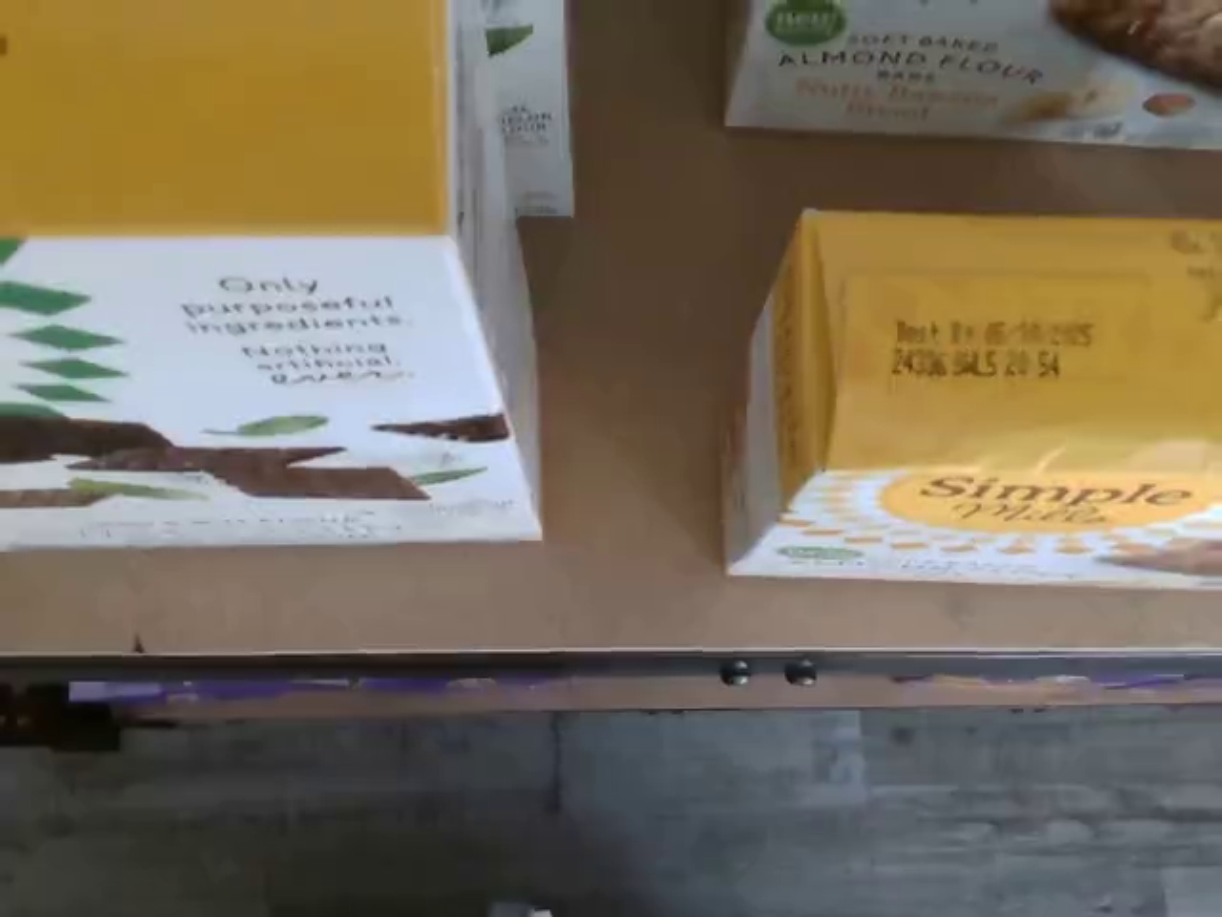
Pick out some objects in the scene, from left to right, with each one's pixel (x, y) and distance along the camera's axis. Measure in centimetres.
1. yellow and white box: [262, 279]; 12.6 cm
2. yellow and white box: [527, 39]; 24.5 cm
3. yellow and white box: [930, 398]; 17.9 cm
4. yellow and white box: [1144, 73]; 30.0 cm

